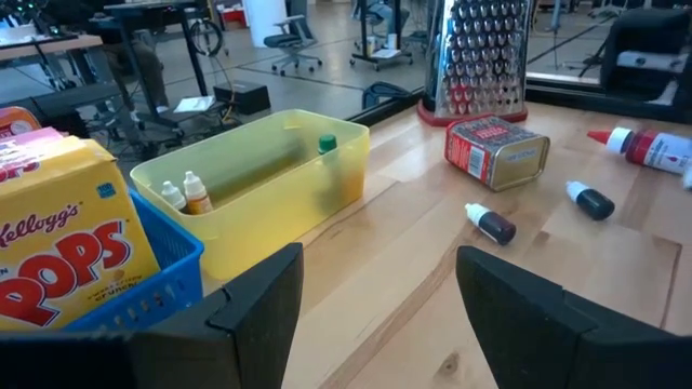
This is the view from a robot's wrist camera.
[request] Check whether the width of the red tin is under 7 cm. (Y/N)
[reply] N.
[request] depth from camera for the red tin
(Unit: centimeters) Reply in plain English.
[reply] Roughly 32.3 cm from the viewpoint.
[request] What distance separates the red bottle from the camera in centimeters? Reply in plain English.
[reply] Estimated at 34.8 cm.
